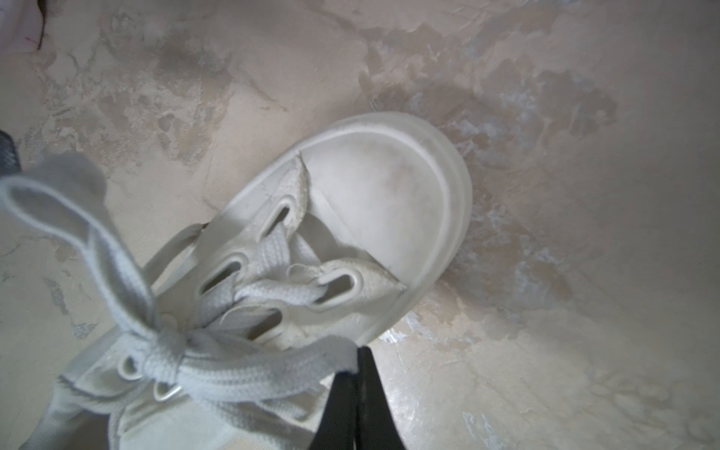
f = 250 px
I'm about to grab the knot near (163,355). How wide is it? 12 millimeters
Estimate the distance between the camera and the white sneaker near (326,249). 105 millimeters
Depth of the knot near (163,355) from the viewer? 84 millimeters
